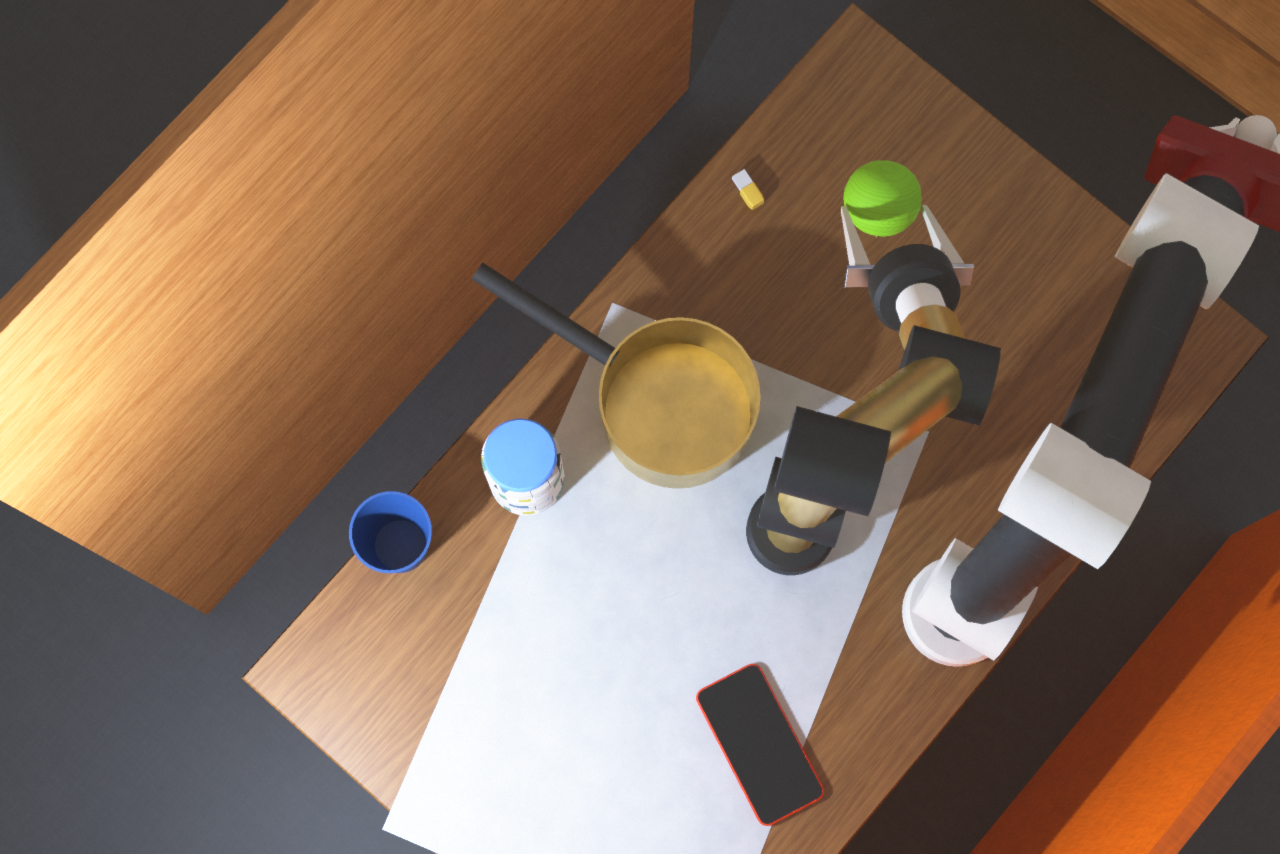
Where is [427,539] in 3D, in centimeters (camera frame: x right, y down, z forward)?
(-22.2, 11.8, 218.3)

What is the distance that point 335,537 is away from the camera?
296.8cm

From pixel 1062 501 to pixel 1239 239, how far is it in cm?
32.1

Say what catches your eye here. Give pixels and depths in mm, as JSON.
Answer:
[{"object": "pot", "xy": [661, 390], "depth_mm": 2288}, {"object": "phone", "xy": [759, 744], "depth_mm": 2208}]

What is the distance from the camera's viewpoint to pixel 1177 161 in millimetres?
1994

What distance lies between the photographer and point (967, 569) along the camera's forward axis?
200.8 cm

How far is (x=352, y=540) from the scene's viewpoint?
2.161m

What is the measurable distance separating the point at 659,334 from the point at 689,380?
0.228 feet

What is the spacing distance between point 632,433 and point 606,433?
2.23 inches

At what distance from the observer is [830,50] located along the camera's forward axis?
2.373 metres

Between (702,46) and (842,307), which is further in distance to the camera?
(702,46)

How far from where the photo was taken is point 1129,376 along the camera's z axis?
5.867 feet

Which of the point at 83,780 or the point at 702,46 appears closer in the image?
the point at 83,780

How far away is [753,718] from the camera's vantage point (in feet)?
7.260

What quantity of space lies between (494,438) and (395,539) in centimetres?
20.1

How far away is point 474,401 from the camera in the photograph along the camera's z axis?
3008mm

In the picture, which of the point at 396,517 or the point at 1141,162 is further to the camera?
the point at 1141,162

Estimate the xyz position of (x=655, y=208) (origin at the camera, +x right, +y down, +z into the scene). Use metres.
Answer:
(0.023, -0.321, 3.066)
